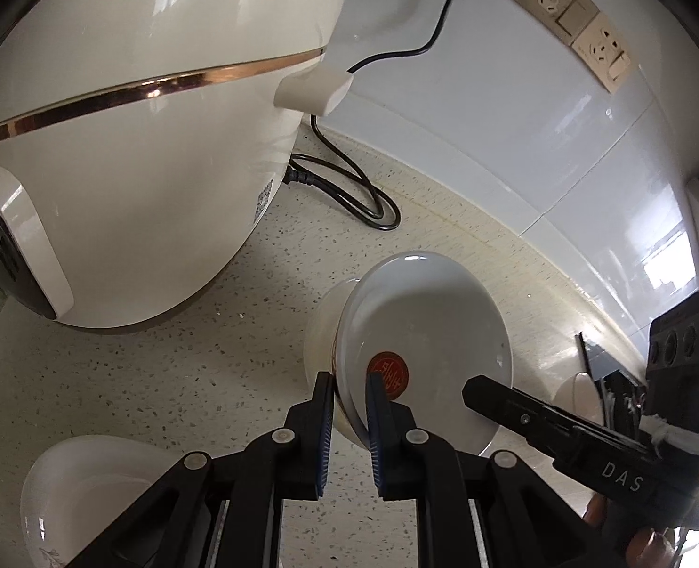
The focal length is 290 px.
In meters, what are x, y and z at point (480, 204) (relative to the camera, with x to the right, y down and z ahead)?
(0.190, -0.118, 0.382)

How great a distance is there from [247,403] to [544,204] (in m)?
0.453

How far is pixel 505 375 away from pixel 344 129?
0.318 meters

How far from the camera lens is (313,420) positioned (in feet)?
0.267

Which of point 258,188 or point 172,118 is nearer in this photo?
point 172,118

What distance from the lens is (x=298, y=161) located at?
339 mm

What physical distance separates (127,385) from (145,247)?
0.387 ft

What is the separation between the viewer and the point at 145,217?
87 mm

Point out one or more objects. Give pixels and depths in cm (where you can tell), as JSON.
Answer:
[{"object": "tiled wall", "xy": [494, 121], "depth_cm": 28.3}, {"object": "speckled countertop", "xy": [202, 357], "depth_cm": 18.0}, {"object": "floral white bowl", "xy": [70, 503]}, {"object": "rice cooker", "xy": [132, 178], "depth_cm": 7.1}]

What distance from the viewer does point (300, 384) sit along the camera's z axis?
200mm

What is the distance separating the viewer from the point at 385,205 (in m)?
0.362

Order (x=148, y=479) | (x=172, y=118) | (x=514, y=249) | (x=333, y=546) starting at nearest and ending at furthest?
(x=172, y=118)
(x=148, y=479)
(x=333, y=546)
(x=514, y=249)

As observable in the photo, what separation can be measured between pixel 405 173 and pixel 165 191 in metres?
0.326

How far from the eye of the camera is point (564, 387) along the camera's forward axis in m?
0.279

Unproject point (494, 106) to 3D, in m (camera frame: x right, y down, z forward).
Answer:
(0.172, -0.215, 0.267)

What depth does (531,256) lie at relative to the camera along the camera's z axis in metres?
0.419

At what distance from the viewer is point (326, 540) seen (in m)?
0.141

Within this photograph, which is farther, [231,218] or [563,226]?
[563,226]
